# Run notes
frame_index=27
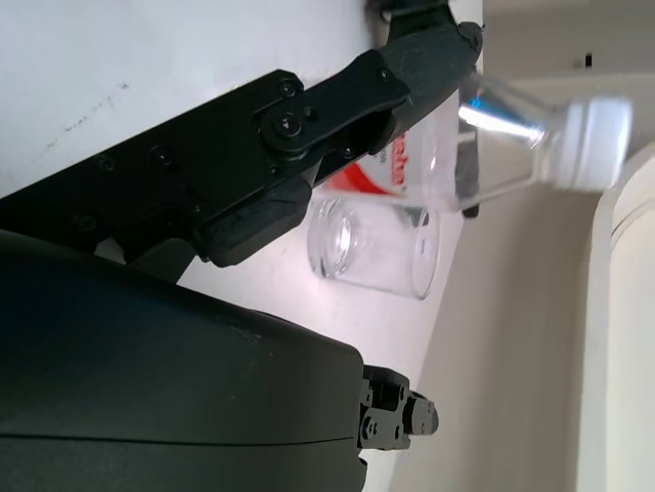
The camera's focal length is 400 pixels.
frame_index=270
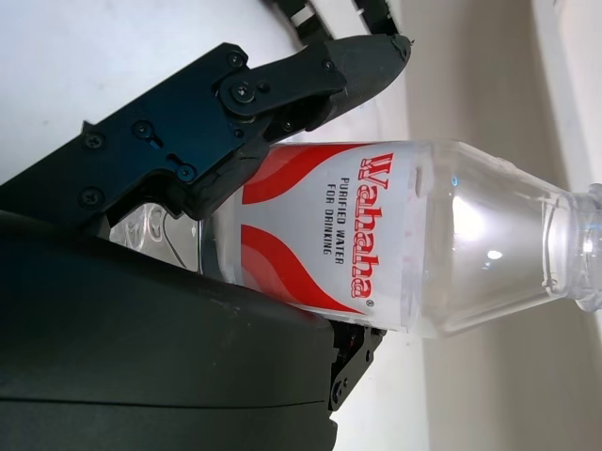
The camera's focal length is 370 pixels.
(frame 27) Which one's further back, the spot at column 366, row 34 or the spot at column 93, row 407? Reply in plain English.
When the spot at column 366, row 34 and the spot at column 93, row 407 are compared by camera distance, the farther is the spot at column 366, row 34.
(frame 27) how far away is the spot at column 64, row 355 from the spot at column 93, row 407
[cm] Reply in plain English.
The 3D distance between the spot at column 93, row 407 and the spot at column 64, row 355 comes to 0.8 cm.
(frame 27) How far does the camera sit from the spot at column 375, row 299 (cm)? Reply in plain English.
The camera depth at the spot at column 375, row 299 is 45.3 cm.
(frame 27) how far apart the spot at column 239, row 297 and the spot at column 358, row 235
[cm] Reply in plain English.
The distance of the spot at column 239, row 297 from the spot at column 358, row 235 is about 11.2 cm.
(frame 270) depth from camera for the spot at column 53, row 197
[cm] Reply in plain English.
The depth of the spot at column 53, row 197 is 6.3 cm.
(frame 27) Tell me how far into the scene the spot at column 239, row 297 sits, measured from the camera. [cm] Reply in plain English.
The camera sees the spot at column 239, row 297 at a depth of 24.7 cm.
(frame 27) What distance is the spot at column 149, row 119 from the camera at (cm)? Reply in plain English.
The photo places the spot at column 149, row 119 at a depth of 17.7 cm.
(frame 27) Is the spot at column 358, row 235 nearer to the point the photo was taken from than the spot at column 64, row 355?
no
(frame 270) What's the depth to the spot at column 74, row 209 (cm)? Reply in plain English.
Measured from the camera, the spot at column 74, row 209 is 6.4 cm away.
